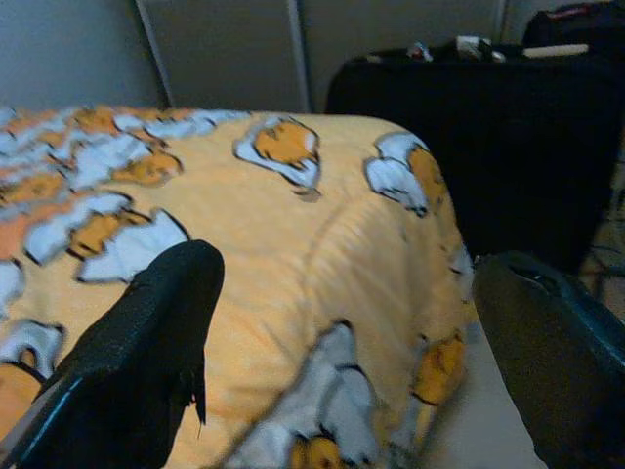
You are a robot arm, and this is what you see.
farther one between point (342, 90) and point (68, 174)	Point (342, 90).
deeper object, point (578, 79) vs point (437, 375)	Point (578, 79).
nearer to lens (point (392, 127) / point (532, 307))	Point (532, 307).
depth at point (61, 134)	31.6 inches.
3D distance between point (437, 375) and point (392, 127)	16.1 inches.
